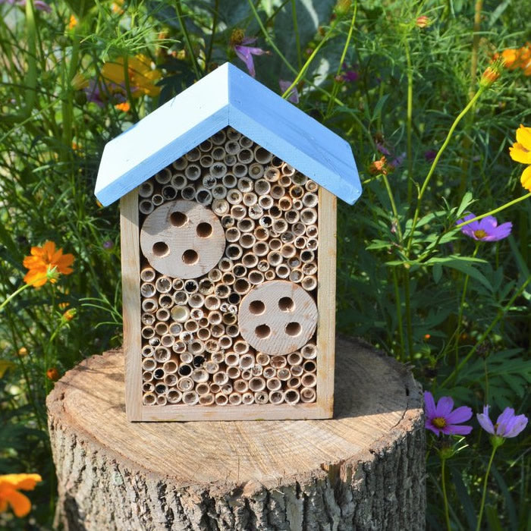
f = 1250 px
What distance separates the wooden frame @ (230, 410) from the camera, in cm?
93.0cm
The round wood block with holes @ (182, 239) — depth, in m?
0.891m
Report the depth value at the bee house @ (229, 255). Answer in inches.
35.5in
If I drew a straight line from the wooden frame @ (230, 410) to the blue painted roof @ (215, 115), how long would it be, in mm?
223mm
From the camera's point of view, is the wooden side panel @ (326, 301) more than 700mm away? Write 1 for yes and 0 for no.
1
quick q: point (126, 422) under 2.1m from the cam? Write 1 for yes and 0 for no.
1
